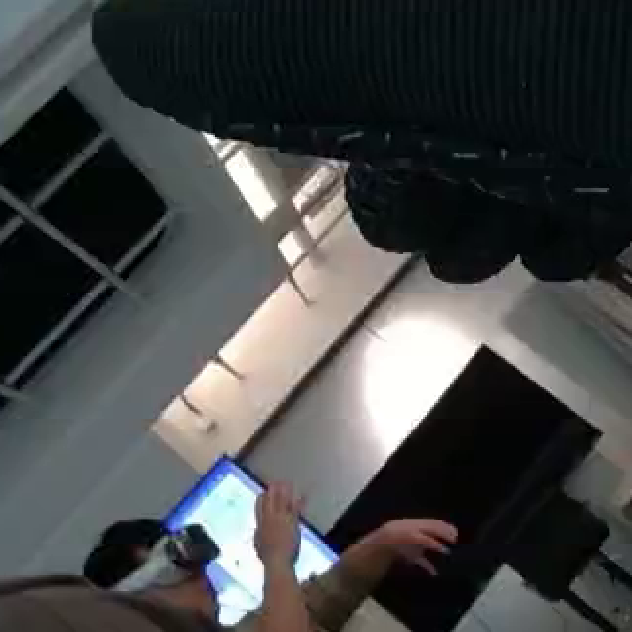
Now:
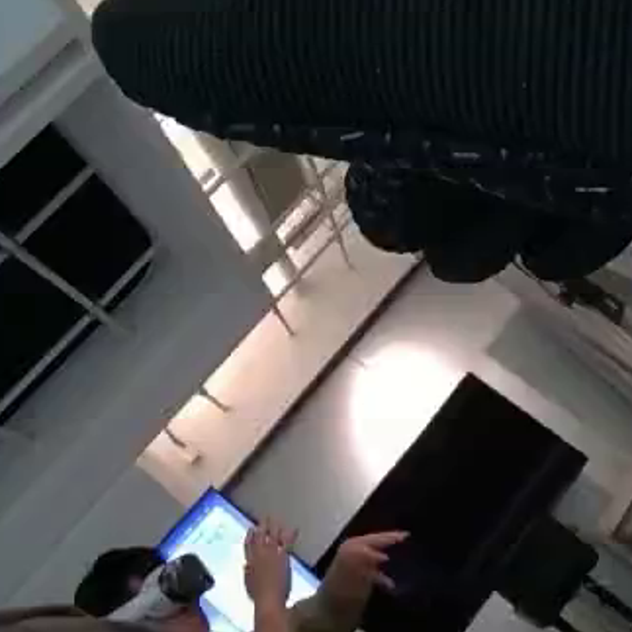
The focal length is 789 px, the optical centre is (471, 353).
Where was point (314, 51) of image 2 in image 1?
on the gripper
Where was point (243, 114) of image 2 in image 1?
on the gripper
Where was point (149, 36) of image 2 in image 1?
on the gripper
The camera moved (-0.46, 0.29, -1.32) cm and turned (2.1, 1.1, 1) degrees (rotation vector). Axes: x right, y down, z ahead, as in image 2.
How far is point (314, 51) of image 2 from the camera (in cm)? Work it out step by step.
Match in image 1: it moves with the camera, so can't triangulate
Depth ≈ 7.4 cm
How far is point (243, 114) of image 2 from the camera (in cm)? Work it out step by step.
Match in image 1: it moves with the camera, so can't triangulate
Depth ≈ 8.1 cm
